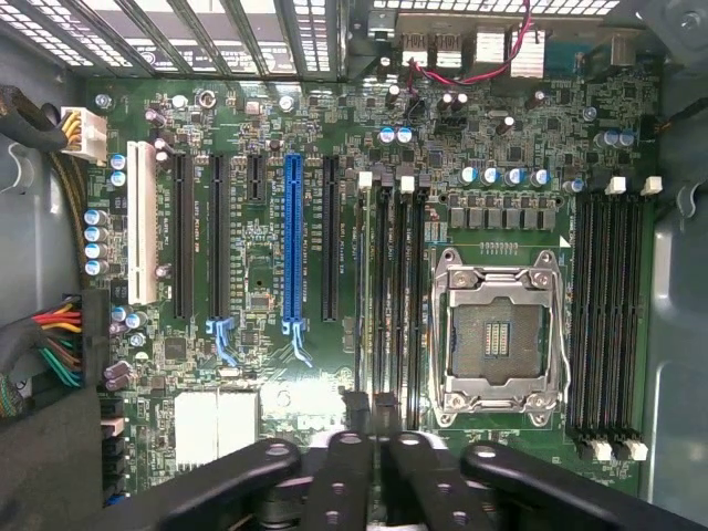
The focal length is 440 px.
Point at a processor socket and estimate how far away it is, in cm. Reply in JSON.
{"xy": [498, 347], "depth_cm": 24.8}
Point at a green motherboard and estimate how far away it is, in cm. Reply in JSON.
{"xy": [293, 376], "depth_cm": 24.8}
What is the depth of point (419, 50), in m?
0.22
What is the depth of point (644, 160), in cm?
24.8
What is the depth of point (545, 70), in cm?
23.9
